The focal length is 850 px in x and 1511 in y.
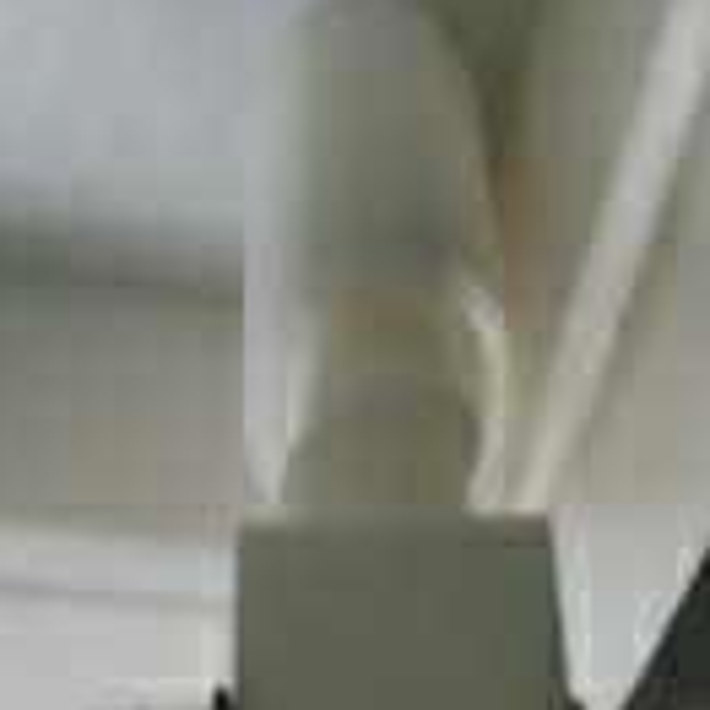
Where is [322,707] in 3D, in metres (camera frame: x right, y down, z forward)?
(-0.003, 0.016, 0.070)

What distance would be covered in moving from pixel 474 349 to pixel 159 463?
5.0 centimetres

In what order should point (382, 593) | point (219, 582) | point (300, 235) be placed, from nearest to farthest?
1. point (382, 593)
2. point (300, 235)
3. point (219, 582)

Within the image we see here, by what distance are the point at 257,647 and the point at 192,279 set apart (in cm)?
6.2

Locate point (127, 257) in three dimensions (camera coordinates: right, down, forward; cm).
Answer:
(-3.3, -0.8, 12.5)

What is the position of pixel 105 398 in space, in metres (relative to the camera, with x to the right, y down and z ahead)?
(-0.035, 0.003, 0.120)

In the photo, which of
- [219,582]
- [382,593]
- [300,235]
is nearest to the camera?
[382,593]

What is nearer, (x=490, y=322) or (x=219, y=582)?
(x=490, y=322)

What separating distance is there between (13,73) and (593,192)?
0.239ft

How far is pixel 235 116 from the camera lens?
115 mm

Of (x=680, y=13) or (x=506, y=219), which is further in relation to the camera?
(x=506, y=219)

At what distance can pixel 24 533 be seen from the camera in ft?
0.366

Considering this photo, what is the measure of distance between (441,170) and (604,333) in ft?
0.072

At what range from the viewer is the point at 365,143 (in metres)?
0.098

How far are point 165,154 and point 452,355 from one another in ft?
0.172

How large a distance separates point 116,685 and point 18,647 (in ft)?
0.046

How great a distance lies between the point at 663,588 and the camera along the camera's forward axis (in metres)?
0.124

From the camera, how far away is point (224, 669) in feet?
0.415

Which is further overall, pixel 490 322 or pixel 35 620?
pixel 35 620

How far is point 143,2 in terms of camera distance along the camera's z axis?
10.7 centimetres

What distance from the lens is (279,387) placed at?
0.284 ft

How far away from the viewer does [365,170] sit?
96mm

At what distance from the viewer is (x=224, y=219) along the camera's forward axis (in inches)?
4.84
